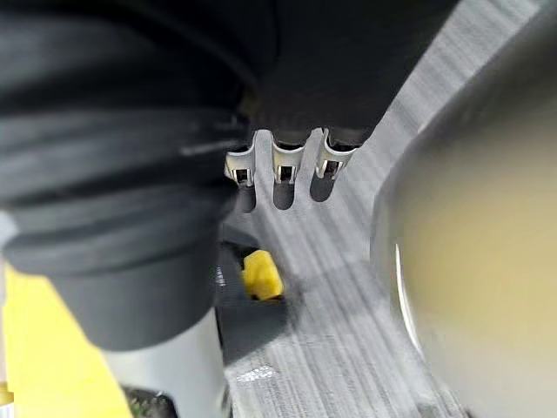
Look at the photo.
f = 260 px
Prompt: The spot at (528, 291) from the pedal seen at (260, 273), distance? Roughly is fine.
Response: 57cm.

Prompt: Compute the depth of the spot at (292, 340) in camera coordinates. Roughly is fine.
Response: 61cm.

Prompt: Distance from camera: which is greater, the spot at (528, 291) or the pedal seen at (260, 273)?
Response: The pedal seen at (260, 273).

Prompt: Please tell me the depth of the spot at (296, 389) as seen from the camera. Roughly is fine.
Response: 59cm.

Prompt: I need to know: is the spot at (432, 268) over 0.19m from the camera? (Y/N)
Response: N.

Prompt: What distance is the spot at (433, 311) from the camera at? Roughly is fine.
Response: 10cm.

